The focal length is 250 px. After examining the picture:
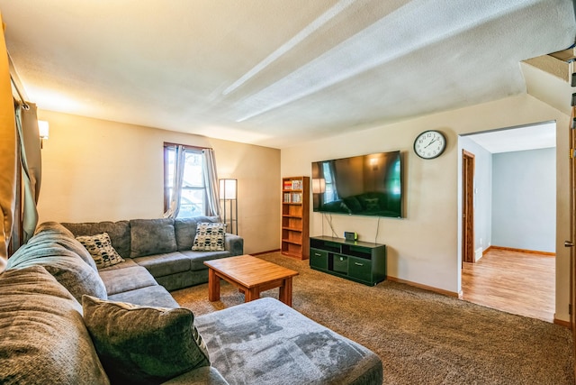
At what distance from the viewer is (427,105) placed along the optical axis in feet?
9.72

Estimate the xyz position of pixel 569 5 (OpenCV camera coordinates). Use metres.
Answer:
(1.58, -1.05, 1.40)

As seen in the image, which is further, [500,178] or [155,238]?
[500,178]

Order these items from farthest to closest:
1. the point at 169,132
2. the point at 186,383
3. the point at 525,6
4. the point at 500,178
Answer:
the point at 500,178 > the point at 169,132 > the point at 525,6 > the point at 186,383

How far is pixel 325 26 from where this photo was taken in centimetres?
161

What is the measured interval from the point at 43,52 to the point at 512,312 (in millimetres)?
4952

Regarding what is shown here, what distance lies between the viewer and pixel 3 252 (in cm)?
102

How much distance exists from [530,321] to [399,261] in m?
1.44

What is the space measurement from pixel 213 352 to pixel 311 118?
297 centimetres

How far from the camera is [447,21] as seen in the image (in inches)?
60.7

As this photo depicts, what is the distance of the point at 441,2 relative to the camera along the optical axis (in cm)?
140

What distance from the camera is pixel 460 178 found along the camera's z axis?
10.4 ft

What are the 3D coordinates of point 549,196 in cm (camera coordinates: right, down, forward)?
(546, 8, 521)

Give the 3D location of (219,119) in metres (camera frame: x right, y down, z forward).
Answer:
(-0.98, -1.04, 3.55)

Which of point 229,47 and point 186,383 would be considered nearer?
point 186,383

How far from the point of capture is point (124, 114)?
3.33 meters

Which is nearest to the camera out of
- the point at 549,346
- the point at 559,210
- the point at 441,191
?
the point at 549,346

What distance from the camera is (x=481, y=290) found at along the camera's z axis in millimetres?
3322

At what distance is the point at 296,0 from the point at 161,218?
138 inches

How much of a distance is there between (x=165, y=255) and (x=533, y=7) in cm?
416

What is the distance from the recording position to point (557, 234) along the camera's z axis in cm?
249

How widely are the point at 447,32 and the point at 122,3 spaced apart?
6.56 feet

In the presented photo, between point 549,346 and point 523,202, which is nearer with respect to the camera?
point 549,346
